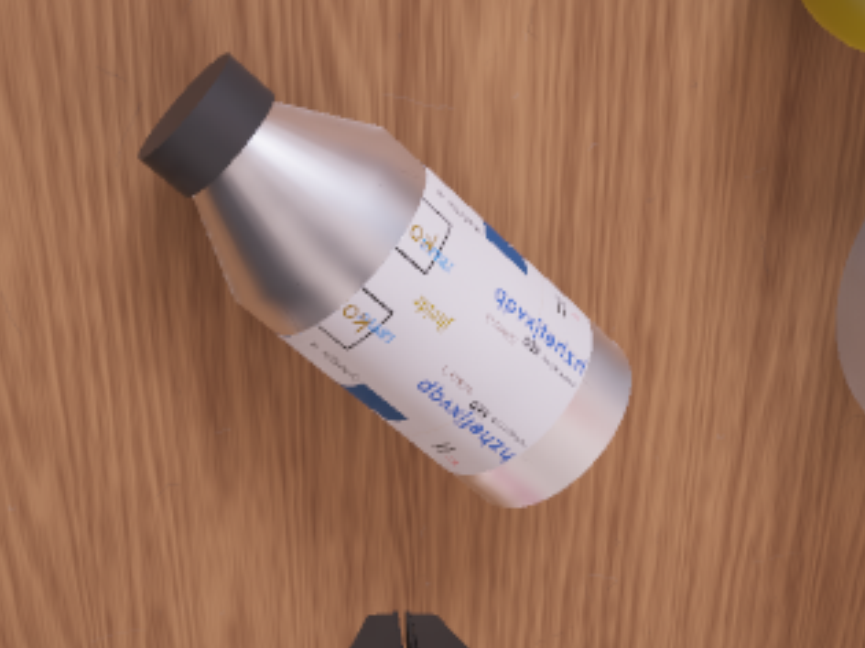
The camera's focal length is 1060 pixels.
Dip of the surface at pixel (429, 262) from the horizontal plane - 29 degrees
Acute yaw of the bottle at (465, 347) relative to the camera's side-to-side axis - 45 degrees
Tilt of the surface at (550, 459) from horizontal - 7 degrees
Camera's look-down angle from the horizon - 63 degrees
